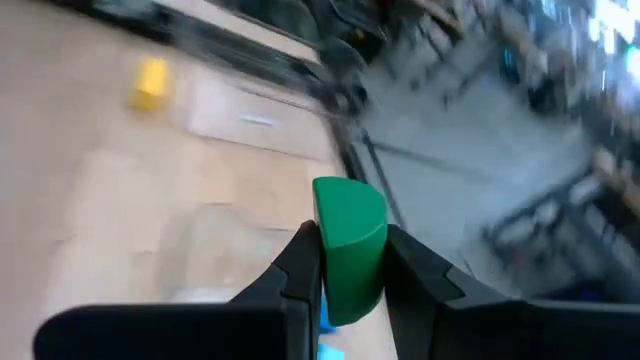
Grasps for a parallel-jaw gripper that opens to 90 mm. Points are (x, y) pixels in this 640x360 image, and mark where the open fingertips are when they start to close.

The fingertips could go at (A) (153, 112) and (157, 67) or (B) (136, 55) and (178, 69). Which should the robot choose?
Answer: A

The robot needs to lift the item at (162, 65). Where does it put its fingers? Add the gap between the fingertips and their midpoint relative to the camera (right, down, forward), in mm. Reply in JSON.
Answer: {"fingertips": [[127, 79], [173, 94]], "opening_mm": 47, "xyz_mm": [-193, -109, 365]}

